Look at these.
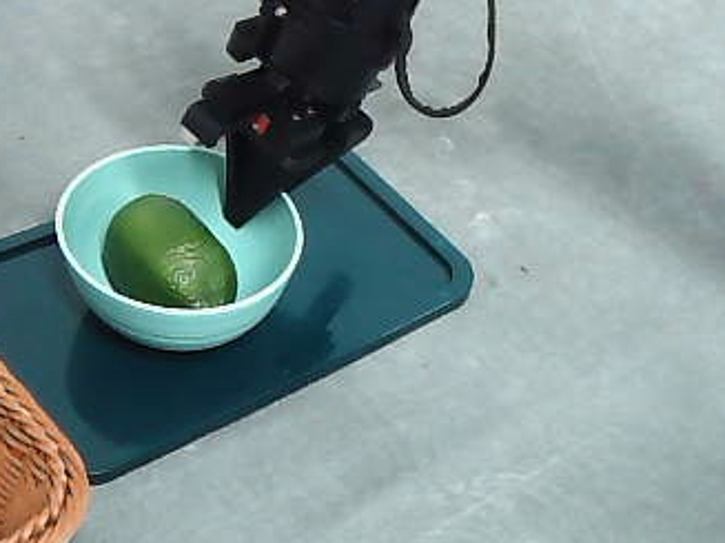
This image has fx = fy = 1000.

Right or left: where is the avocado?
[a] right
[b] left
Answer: b
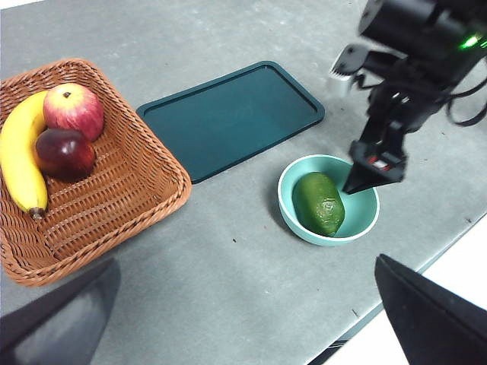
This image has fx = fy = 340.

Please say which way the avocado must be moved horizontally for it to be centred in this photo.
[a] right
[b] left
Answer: b
